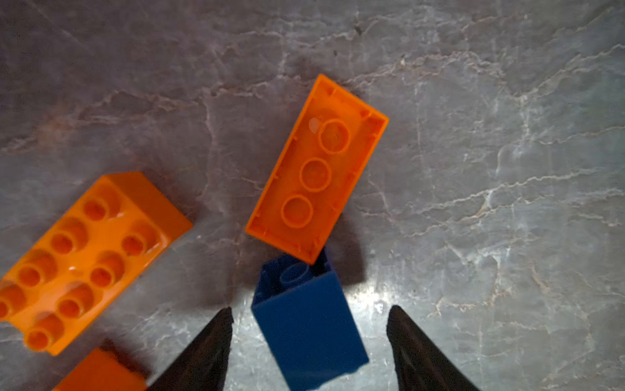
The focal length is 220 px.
the blue brick distance from viewpoint (inches) ... 3.1
